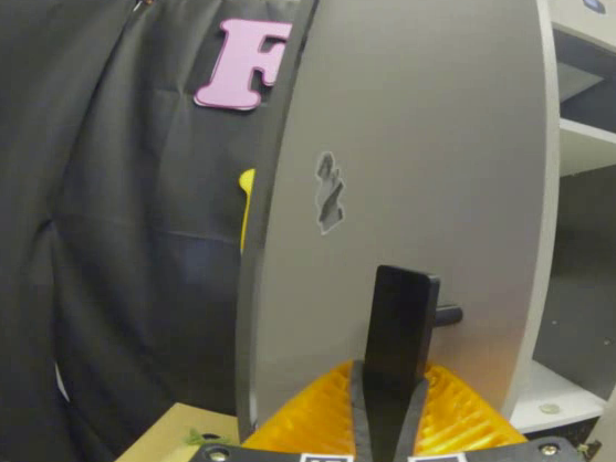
In this photo, of pixel (460, 306) and the cabinet at (593, 17), the one closer to the camera is pixel (460, 306).
Pixel (582, 255) is farther from the camera than the shelf at (598, 144) by 14.0 centimetres.
A straight line from the cabinet at (593, 17) to the shelf at (598, 144) would be 19.4 centimetres long.
In the real scene, pixel (598, 180) and pixel (460, 306) are separated by 50.7 centimetres, point to point.
In this photo, of pixel (598, 180) and pixel (197, 151), the more distant one is pixel (197, 151).
Taking depth into account, pixel (612, 286) and pixel (197, 151) are 91.8 centimetres apart.
Comparing pixel (231, 127) with pixel (612, 286), the nearer to the camera is pixel (612, 286).
Pixel (100, 147) sits 82.3 centimetres from the camera.
